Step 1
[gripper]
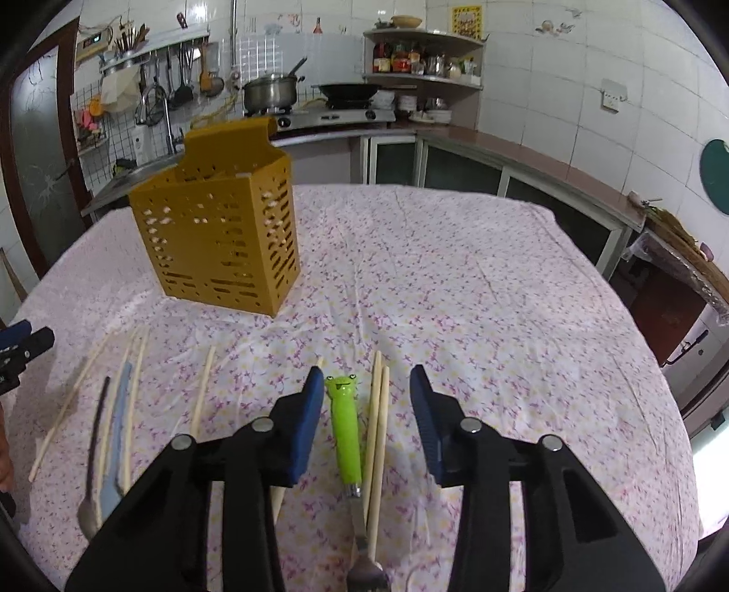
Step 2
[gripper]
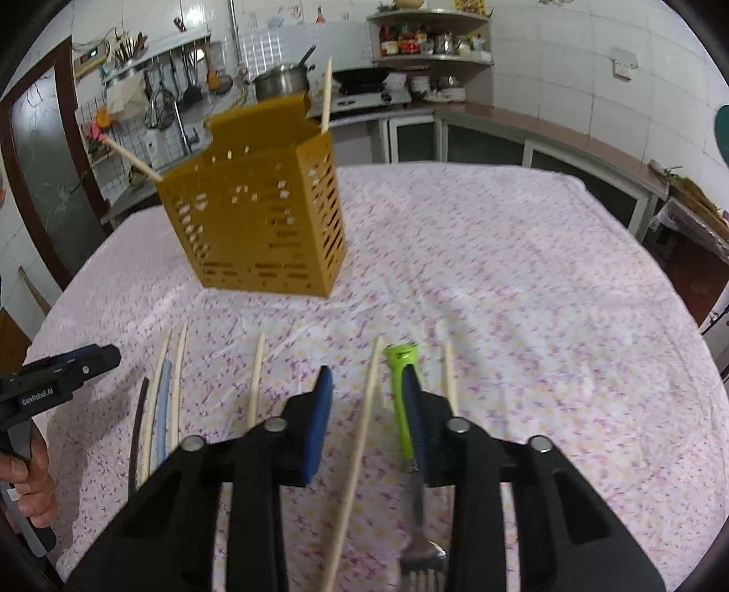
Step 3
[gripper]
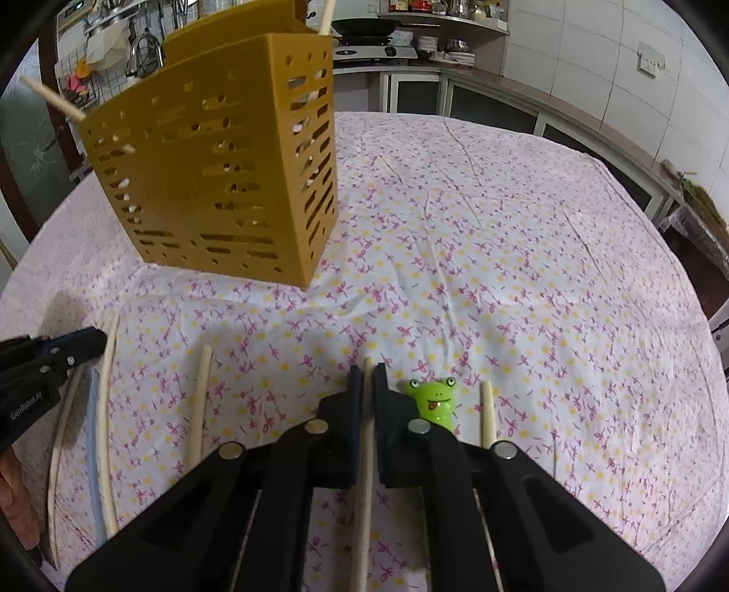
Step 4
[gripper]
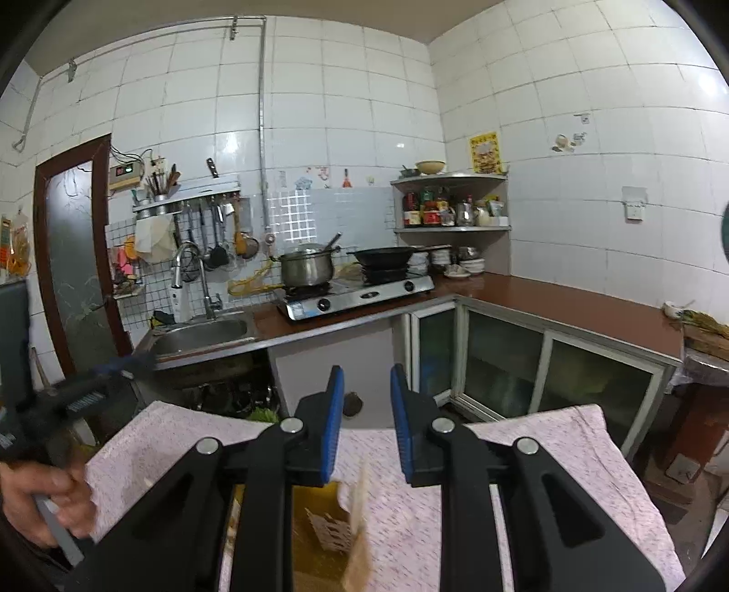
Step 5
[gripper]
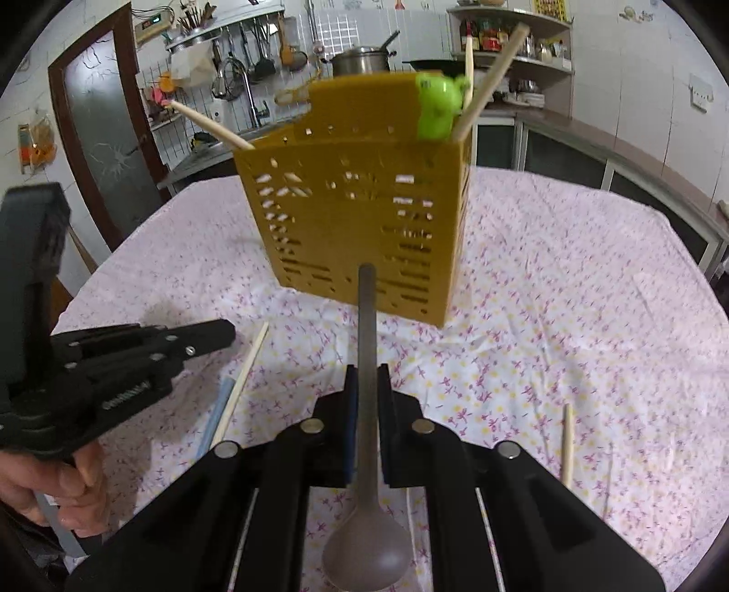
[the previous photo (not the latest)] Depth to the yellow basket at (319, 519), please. 215 mm
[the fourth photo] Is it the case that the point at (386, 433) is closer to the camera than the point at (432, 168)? Yes
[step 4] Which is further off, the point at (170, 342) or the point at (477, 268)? The point at (477, 268)
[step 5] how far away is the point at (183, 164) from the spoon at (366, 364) 1181 mm
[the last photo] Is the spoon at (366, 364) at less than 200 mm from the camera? Yes
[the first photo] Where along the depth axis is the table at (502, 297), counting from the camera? 270 mm
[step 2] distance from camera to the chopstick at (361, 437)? 155 mm
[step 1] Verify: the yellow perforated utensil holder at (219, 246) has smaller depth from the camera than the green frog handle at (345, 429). No
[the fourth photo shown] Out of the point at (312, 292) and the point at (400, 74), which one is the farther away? The point at (400, 74)
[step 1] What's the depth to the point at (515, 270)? 305 mm
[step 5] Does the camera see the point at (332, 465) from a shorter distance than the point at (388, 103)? Yes
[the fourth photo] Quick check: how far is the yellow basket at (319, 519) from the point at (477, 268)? 1756 mm
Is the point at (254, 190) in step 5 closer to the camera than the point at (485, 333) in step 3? No
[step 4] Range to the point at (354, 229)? 1655 mm
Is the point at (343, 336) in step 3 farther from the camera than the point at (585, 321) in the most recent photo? No
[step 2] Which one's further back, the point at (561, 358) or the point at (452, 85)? The point at (452, 85)
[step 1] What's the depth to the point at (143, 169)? 838 mm
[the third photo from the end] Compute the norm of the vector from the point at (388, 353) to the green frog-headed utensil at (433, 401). 34 mm
